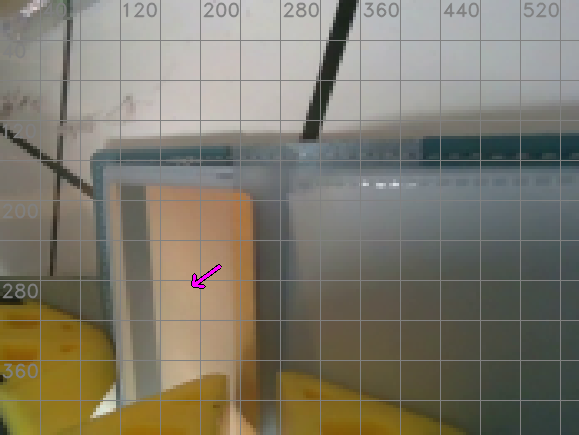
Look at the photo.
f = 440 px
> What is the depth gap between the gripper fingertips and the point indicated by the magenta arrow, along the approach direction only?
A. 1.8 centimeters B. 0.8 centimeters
A
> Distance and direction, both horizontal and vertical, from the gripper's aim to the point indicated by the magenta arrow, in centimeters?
1.4 centimeters to the left, 1.6 centimeters up.
